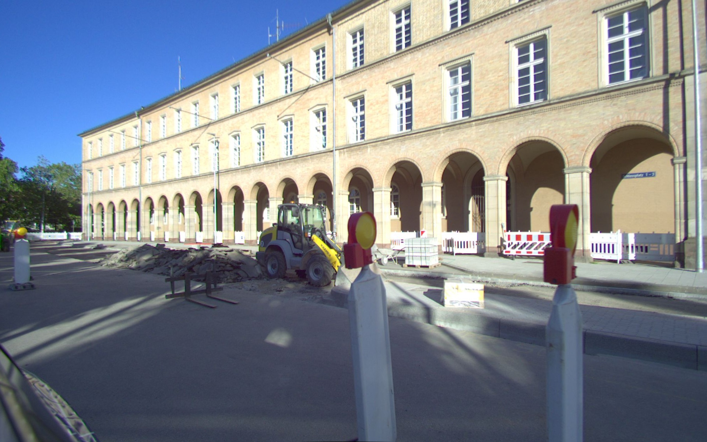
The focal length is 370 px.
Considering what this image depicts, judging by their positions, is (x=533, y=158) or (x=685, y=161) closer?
(x=685, y=161)

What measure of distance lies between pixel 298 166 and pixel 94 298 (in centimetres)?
1697

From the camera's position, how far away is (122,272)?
1318 centimetres

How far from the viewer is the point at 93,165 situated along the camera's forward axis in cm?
4675

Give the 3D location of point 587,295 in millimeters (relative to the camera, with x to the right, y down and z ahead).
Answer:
(5649, 1734, 8676)

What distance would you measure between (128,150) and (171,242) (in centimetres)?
1385

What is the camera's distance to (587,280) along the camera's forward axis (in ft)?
31.9

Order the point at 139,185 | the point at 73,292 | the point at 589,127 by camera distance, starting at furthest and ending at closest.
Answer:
1. the point at 139,185
2. the point at 589,127
3. the point at 73,292

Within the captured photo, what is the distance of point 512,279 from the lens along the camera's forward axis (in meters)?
10.9

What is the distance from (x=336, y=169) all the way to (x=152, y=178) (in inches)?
991

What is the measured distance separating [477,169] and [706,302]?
12404 mm

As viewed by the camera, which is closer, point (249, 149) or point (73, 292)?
point (73, 292)

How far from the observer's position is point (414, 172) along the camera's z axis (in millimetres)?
21472

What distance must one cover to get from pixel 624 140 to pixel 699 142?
3948 mm

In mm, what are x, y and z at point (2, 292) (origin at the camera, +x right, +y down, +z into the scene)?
(-8403, 1710, 8931)

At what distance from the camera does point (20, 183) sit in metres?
58.7

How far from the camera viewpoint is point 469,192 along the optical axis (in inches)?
771

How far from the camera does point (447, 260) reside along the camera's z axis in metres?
15.3

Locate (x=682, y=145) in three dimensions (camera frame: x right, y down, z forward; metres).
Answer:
(10.36, -2.23, 11.40)

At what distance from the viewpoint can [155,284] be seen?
984 centimetres

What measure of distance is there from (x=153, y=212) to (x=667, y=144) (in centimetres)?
4648

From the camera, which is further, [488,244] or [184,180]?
[184,180]

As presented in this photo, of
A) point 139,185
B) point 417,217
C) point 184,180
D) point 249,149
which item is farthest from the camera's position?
point 139,185
